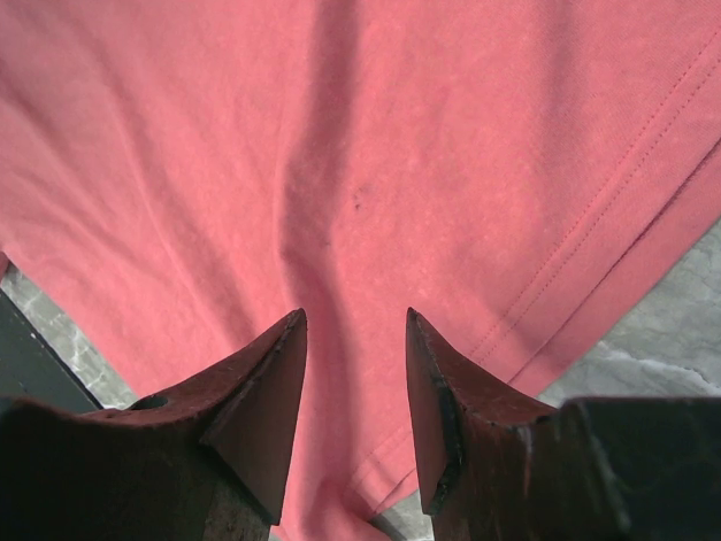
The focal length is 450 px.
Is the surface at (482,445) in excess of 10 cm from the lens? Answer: Nope
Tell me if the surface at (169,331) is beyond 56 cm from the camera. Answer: Nope
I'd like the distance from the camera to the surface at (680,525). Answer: The range from the camera to the surface at (680,525) is 2.8 cm.
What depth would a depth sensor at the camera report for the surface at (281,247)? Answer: The depth of the surface at (281,247) is 21.8 cm.
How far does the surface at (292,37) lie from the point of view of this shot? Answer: The distance from the camera to the surface at (292,37) is 20.3 cm.
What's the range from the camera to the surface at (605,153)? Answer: In this image, the depth of the surface at (605,153) is roughly 15.9 cm.
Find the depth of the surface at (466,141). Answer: The surface at (466,141) has a depth from the camera of 18.1 cm.
